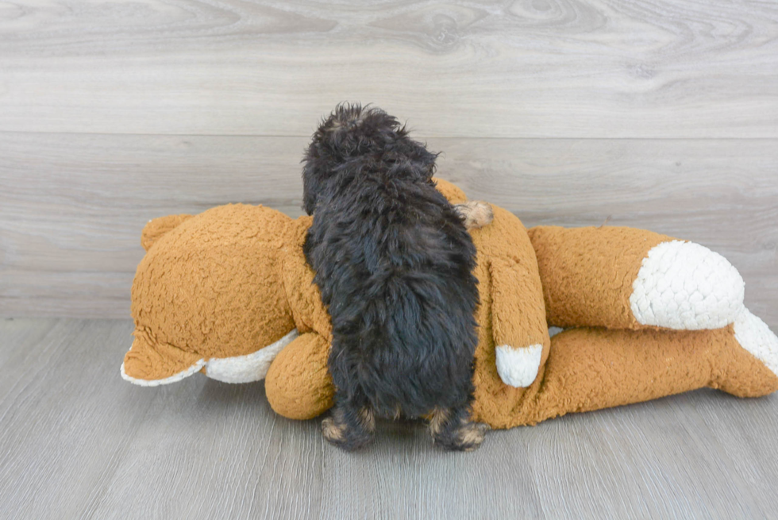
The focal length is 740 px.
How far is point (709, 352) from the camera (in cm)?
72.5
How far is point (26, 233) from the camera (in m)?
0.901
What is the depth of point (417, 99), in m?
0.815
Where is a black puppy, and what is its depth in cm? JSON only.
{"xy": [391, 279], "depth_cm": 61.3}
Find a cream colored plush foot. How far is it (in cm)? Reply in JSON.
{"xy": [687, 288], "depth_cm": 66.6}
